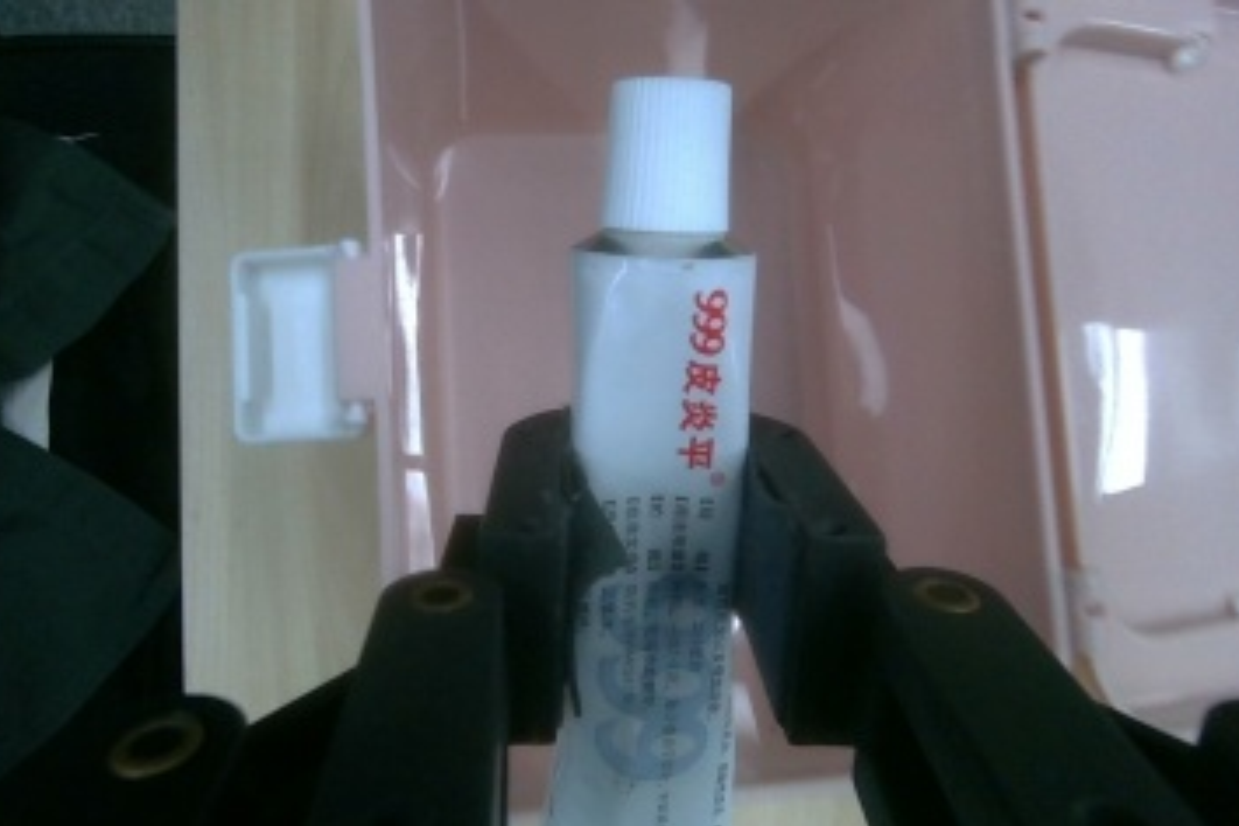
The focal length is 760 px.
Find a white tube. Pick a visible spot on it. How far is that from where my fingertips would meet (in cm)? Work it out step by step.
Where the fingertips would meet: at (636, 464), depth ≈ 11.2 cm
White tube: at (652, 369), depth ≈ 8.6 cm
Ahead = object depth - fingertip depth = 8.6 - 11.2 = -2.6 cm
Right of the fingertips ≈ 0.0 cm
Down from the fingertips ≈ -1.2 cm
Total distance = sqrt(ahead^2 + right^2 + down^2) = sqrt((-2.6)^2 + 0.0^2 + (-1.2)^2) = 2.9 cm
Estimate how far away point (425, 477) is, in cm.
28.7
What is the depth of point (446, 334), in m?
0.293
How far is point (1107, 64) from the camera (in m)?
0.226
